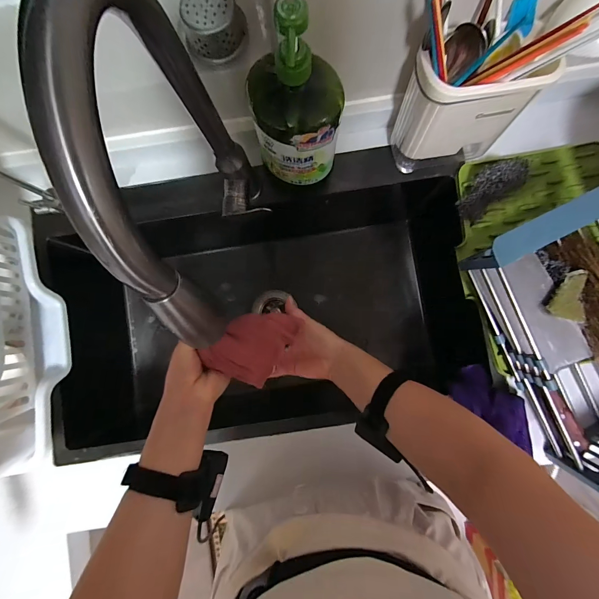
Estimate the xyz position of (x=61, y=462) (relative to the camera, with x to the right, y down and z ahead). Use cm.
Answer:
(-38.9, 26.7, 50.6)

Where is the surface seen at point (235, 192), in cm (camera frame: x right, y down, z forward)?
(-9.4, -15.8, 45.6)

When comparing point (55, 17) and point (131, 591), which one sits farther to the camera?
point (131, 591)

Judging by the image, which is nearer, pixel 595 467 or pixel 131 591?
pixel 131 591

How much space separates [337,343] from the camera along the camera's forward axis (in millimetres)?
442

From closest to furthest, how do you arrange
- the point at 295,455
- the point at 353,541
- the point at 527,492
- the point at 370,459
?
the point at 527,492 < the point at 353,541 < the point at 370,459 < the point at 295,455

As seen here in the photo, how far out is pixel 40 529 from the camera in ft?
1.71

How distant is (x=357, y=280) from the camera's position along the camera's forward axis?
72.8 cm

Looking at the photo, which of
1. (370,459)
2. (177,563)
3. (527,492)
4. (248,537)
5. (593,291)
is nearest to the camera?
(527,492)

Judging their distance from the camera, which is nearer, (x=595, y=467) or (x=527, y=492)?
(x=527, y=492)

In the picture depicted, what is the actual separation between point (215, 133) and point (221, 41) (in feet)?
0.35

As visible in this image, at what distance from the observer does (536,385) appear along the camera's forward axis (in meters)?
0.44

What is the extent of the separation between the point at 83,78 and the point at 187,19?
0.30 metres

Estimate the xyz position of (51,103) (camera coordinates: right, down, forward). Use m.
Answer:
(-0.108, -0.086, 0.136)

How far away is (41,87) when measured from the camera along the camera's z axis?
13.3cm

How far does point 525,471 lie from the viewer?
267mm

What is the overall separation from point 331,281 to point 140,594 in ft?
2.00

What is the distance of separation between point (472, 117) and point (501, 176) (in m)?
0.14

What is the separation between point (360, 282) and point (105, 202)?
615 mm

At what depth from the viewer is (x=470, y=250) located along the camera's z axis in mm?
519

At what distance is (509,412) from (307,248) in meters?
0.52

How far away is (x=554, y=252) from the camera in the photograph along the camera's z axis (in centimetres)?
47.6

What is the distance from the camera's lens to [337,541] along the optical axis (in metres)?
0.34
